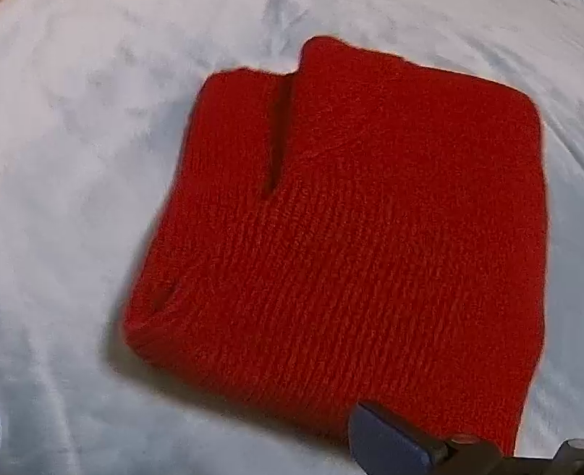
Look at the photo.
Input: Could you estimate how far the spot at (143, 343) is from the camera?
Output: 24.7 cm.
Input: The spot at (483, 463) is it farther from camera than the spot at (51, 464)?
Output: No.
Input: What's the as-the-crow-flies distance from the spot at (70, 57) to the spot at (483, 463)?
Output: 40.6 cm.
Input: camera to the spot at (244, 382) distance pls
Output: 25.1 cm.
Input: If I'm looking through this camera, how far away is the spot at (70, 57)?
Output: 38.5 cm.
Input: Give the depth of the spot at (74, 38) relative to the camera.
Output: 39.9 cm.
